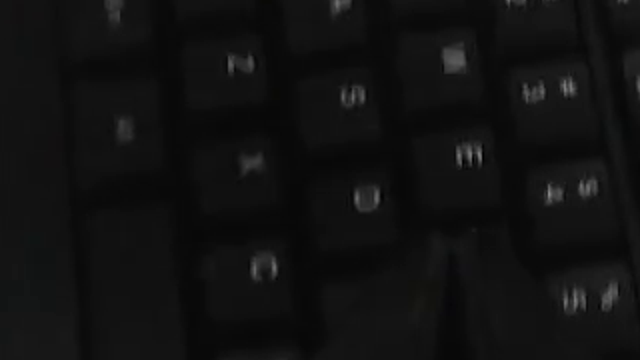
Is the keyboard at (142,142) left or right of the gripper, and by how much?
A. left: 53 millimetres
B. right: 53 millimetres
A
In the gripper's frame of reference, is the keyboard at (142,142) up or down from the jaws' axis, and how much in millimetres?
Up: 3 millimetres
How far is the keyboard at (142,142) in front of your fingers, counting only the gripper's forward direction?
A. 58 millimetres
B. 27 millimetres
A
